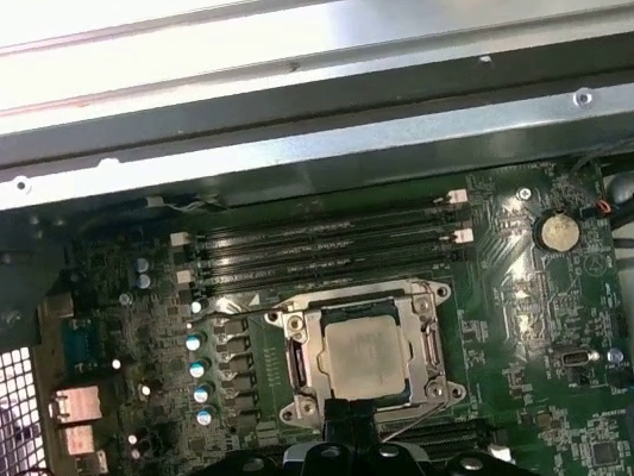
Where along the depth axis is the point at (377, 288), counting from the camera? Round it. Tell me briefly. Roughly 26 cm from the viewpoint.
Is the cpu cover at (297, 358) less than 10 cm away from where the picture was taken? no
How far away does the point at (238, 324) sit from the point where this was shot? Round it. Tell me briefly. Close to 26 cm.
What's the distance to the point at (181, 168) from the camera position? Round it. Tell me briefly. Close to 12 cm.
closer to camera: the point at (370, 131) or the point at (509, 343)? Tell me briefly. That's the point at (370, 131).
The point at (344, 42) — depth? Round it. Tell me briefly. About 29 cm from the camera.
How far is the point at (446, 345) from me, looking through this camera? Round it. Tell me briefly. The camera is 26 cm from the point at (446, 345).
Give me the direct distance from the point at (370, 131) to the cpu cover at (297, 358). Round it. Tell me briefly. ~17 cm
